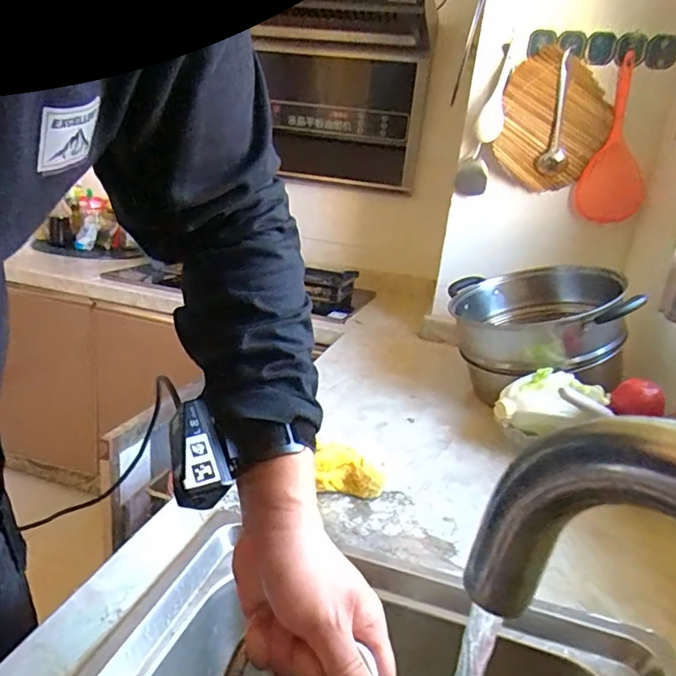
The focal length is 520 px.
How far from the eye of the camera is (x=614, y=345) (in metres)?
0.88

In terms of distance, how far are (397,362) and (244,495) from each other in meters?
0.99

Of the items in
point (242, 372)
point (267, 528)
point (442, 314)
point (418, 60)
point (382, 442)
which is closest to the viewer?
point (267, 528)

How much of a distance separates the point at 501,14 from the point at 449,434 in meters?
0.93

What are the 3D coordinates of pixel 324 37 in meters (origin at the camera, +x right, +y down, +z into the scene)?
(-0.044, -1.012, 1.759)

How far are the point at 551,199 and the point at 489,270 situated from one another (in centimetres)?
21.2

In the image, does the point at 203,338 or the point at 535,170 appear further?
the point at 535,170

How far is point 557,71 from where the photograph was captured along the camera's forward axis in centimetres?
113.3

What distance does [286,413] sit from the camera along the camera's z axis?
359mm

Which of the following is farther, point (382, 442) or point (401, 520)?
point (382, 442)

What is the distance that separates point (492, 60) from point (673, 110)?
387 mm

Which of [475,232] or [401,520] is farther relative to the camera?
[475,232]

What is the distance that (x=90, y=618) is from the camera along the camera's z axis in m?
0.43

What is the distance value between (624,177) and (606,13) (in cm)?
34.9

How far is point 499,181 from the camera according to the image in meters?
1.22

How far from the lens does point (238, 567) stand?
1.140 ft

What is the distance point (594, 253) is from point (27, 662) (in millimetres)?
1433

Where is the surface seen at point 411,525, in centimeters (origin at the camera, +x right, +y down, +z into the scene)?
(8.5, 21.6, 60.2)

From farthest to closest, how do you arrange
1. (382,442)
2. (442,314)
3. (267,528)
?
(442,314), (382,442), (267,528)

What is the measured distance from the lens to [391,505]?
0.63 m

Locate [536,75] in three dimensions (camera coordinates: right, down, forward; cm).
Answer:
(43.3, -57.2, 113.8)

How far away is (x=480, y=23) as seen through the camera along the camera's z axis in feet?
3.86

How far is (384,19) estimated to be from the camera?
139.4 centimetres
